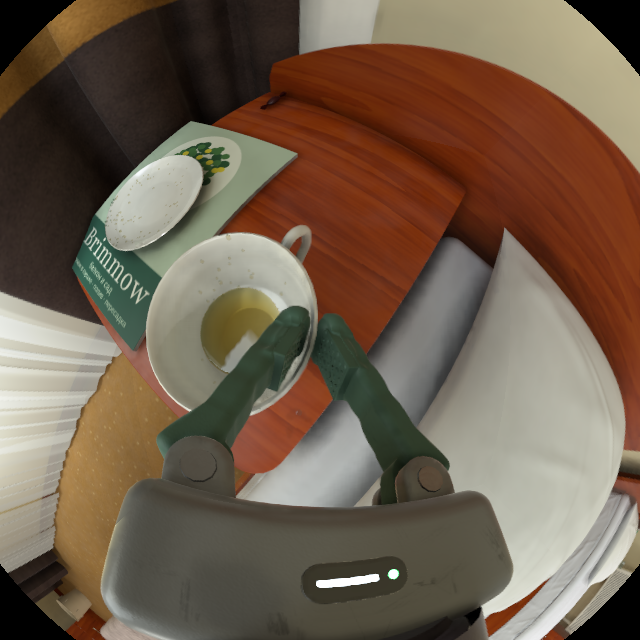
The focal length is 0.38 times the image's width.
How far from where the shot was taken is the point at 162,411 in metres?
0.687

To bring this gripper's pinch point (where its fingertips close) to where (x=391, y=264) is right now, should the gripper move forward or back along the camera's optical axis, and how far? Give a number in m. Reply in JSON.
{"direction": "forward", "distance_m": 0.111}

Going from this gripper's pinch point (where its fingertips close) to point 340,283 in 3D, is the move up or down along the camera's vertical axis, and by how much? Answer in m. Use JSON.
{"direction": "up", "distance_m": 0.043}

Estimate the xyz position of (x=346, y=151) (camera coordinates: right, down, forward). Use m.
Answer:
(0.037, -0.234, 0.280)

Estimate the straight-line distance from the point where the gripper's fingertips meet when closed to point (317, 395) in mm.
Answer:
103

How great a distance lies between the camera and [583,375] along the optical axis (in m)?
0.146

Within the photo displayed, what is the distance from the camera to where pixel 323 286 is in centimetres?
23.8

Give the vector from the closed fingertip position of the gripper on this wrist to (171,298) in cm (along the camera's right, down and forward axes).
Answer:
(-9.8, -2.1, 1.1)

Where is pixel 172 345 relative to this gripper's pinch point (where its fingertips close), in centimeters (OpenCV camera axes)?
(-9.8, 1.2, 1.3)

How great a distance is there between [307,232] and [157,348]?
0.408 feet

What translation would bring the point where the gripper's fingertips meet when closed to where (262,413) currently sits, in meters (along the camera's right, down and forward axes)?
(-0.048, 0.081, 0.075)

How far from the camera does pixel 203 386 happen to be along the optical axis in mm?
150

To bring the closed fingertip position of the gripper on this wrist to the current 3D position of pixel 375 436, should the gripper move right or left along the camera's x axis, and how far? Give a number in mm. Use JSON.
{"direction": "right", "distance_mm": 27}

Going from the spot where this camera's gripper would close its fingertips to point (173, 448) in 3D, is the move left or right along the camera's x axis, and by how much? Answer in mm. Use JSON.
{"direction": "left", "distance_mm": 31}

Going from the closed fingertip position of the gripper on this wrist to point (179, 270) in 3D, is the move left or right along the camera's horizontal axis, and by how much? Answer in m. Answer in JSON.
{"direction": "left", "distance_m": 0.089}

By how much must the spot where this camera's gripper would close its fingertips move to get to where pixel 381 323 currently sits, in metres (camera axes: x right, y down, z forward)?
(0.066, -0.003, 0.098)

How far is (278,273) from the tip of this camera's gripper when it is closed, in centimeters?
5.4

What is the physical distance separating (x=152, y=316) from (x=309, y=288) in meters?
0.104

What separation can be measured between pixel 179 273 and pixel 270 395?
0.101 meters

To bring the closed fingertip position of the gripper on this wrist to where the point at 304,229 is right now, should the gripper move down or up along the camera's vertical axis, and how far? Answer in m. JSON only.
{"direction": "up", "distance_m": 0.064}
